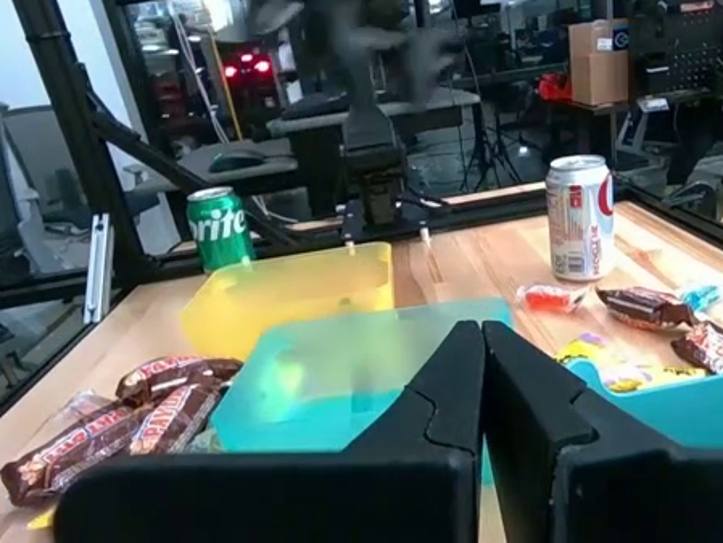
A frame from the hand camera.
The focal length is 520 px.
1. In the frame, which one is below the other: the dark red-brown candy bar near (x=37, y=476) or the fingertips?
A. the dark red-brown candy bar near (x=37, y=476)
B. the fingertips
A
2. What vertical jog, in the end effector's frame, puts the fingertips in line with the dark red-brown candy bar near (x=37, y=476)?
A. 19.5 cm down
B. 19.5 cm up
A
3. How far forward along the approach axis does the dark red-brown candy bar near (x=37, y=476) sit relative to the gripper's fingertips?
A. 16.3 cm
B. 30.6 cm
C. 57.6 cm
A
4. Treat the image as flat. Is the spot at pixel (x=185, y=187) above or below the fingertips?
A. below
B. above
B
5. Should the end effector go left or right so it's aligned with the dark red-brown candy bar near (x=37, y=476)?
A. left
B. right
A
